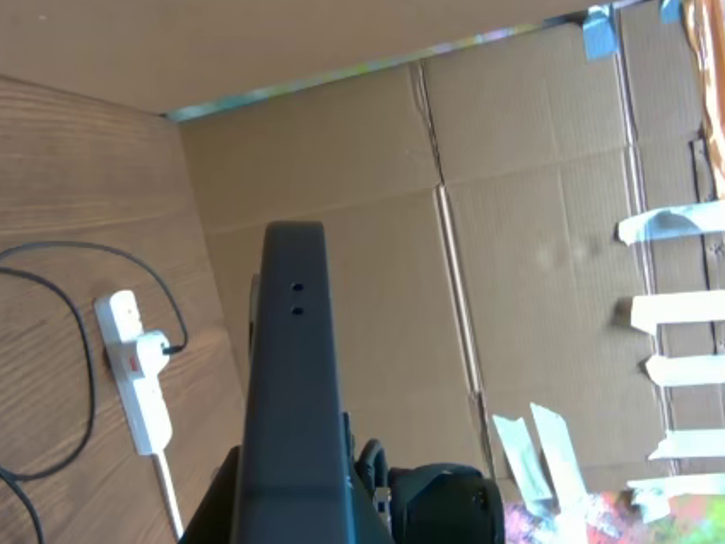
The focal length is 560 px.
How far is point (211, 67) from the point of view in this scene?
0.723 metres

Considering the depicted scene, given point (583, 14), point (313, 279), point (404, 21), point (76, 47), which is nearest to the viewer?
point (313, 279)

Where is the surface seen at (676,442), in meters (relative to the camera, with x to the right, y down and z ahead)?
(0.537, 0.294, 1.018)

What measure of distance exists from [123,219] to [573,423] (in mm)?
827

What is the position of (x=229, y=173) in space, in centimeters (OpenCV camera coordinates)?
(-24.4, -18.0, 99.9)

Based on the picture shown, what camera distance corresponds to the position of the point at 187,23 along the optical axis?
0.549 m

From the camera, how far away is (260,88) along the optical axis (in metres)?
0.912

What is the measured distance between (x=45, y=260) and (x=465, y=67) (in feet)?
2.343

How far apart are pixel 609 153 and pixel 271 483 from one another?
992 mm

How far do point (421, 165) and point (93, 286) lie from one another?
1.887ft

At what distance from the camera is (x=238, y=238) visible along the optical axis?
1.016m

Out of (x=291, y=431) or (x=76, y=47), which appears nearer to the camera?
(x=291, y=431)

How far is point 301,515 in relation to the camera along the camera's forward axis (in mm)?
67

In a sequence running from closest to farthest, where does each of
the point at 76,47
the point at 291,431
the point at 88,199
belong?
1. the point at 291,431
2. the point at 76,47
3. the point at 88,199

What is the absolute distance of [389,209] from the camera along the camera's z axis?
98.5 centimetres

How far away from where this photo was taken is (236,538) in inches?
2.50

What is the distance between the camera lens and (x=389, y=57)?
36.06 inches

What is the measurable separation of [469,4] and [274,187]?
43.7 cm

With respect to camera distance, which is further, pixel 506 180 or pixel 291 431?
pixel 506 180

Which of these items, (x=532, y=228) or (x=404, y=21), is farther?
(x=532, y=228)

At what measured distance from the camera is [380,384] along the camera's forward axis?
1035 millimetres

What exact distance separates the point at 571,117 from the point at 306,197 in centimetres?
45.5

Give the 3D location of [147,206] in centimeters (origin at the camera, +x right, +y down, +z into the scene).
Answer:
(-32.7, -10.0, 81.4)
